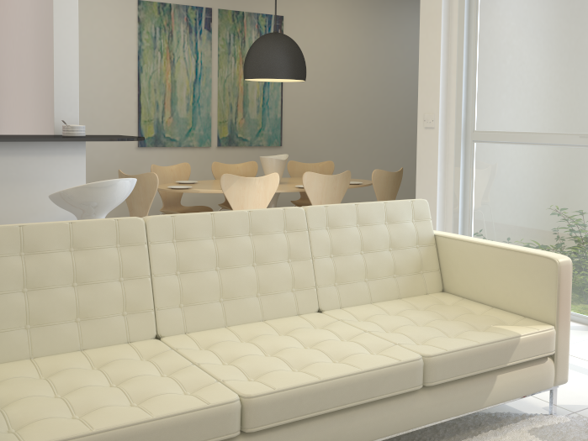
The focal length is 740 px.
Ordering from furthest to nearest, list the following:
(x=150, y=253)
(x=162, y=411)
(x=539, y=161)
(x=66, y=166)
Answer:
1. (x=539, y=161)
2. (x=66, y=166)
3. (x=150, y=253)
4. (x=162, y=411)

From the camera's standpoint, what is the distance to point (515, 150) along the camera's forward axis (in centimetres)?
534

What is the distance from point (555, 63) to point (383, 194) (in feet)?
7.47

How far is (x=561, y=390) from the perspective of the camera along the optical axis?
12.3 ft

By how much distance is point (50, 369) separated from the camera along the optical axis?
8.94 feet

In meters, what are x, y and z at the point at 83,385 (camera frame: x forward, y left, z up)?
(2.56, 0.70, -0.54)

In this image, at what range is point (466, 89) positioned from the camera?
5677 millimetres

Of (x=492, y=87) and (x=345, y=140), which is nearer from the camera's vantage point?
(x=492, y=87)

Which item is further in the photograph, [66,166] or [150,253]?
[66,166]

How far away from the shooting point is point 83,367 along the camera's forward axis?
2758mm

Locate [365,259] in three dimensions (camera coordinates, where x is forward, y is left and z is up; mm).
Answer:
(3660, -351, -189)

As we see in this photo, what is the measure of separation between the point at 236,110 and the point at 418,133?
9.43ft

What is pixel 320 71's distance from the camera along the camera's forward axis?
8838 mm

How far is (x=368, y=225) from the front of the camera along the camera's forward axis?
12.1 feet

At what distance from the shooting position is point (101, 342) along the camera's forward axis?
2.94 meters

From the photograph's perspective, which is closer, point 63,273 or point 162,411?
point 162,411

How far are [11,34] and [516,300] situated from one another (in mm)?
4350

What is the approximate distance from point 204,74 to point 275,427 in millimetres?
5992

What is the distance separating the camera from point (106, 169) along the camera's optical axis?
7.62 m

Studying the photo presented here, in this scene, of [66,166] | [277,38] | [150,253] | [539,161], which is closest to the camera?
[150,253]

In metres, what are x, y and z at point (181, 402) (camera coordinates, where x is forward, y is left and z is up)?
(2.40, 0.35, -0.57)

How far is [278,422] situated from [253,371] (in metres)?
0.24

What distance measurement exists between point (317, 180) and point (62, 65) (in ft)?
7.72
